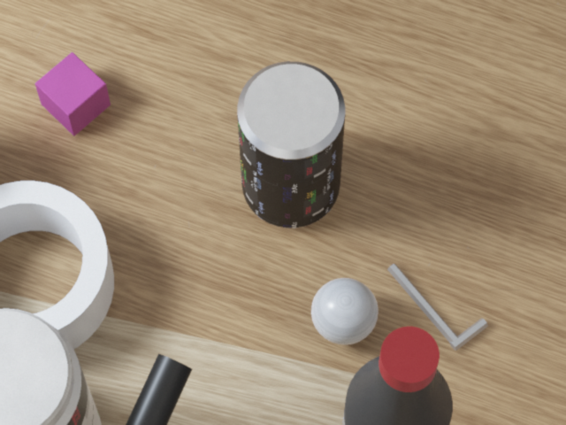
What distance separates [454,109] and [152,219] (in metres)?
0.220

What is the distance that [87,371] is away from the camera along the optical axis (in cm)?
112.0

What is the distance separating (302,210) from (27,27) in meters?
0.247

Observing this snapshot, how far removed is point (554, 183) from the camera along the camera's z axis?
1.170 meters

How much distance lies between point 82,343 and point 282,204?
0.158 meters

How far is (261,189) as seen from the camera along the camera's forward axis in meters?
1.107

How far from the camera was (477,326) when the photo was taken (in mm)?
1126

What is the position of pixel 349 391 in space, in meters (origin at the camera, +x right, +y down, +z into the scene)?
(0.037, 0.100, 0.967)

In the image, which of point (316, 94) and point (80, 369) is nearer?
point (80, 369)

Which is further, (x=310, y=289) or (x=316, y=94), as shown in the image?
(x=310, y=289)

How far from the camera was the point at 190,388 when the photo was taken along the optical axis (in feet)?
3.660

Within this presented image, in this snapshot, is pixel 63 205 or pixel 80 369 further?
pixel 63 205

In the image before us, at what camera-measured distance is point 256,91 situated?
3.480ft

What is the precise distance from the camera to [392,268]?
1.141m

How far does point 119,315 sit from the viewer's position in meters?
1.135

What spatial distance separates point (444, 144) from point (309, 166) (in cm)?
15.0

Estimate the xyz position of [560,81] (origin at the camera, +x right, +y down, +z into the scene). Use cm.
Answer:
(19.1, -9.0, 119.8)
